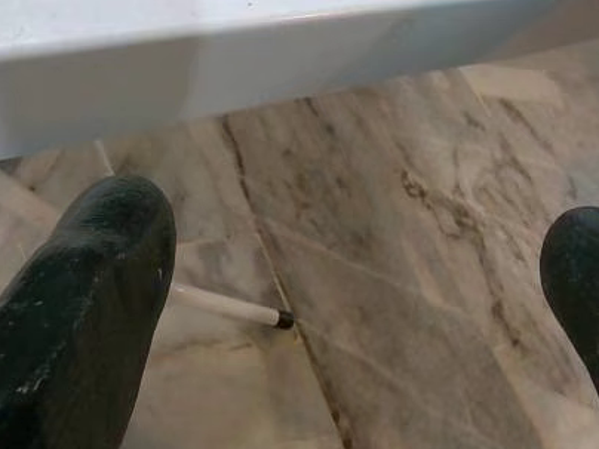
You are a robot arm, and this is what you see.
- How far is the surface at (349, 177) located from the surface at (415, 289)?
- 0.230 metres.
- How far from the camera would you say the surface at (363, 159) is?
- 1.098 metres.
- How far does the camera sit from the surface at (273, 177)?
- 1.023 metres.
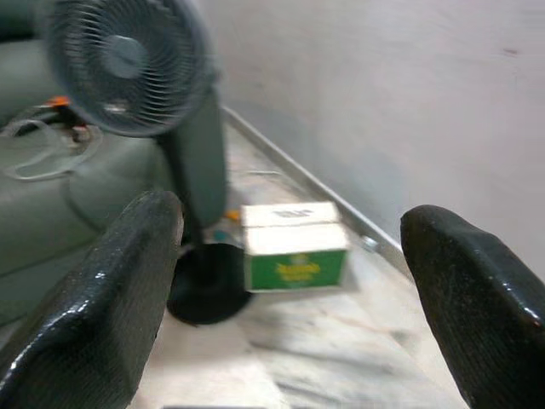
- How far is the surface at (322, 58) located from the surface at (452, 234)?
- 0.984 metres.
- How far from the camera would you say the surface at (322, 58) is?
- 0.964 metres.
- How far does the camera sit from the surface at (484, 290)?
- 0.064 metres.
